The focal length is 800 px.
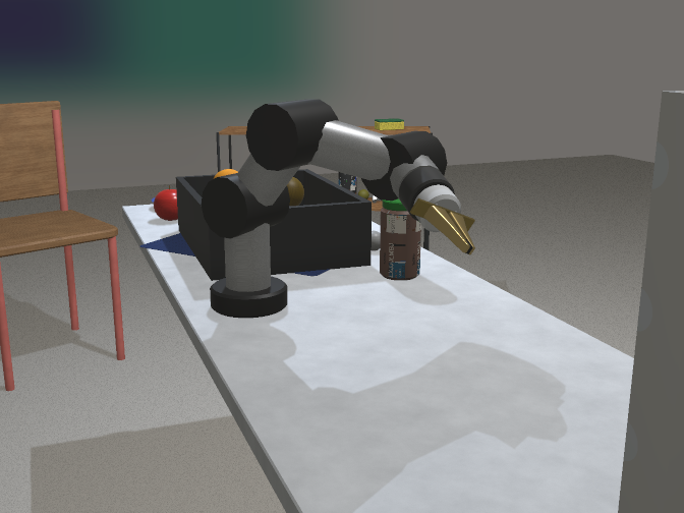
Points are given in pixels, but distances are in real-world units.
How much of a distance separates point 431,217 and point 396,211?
30.2 centimetres

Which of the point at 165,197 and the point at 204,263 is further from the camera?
the point at 165,197

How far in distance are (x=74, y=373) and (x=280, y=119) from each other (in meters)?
1.800

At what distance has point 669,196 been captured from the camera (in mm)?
253

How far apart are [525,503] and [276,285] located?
611 millimetres

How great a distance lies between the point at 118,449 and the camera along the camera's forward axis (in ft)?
6.948

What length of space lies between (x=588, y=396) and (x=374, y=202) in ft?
6.017

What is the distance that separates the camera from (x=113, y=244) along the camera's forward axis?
259.8cm

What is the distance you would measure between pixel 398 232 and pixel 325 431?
0.567 m

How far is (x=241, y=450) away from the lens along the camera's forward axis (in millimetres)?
2120

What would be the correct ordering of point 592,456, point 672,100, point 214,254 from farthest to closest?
point 214,254 → point 592,456 → point 672,100

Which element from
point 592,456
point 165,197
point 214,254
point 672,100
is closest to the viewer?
point 672,100

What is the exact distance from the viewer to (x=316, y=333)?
3.777ft

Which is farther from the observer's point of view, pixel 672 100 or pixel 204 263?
pixel 204 263

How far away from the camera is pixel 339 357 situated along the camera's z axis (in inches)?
41.90

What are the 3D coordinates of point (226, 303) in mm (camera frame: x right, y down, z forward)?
(-175, 72, 1209)

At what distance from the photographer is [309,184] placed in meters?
1.770

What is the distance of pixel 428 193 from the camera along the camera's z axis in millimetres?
1089

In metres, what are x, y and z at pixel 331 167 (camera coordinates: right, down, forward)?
(-0.016, -0.128, 1.155)

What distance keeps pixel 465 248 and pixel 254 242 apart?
34.2 cm

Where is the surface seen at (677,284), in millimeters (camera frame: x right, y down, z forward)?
(104, 9, 253)

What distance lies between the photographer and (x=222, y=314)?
1.219 meters
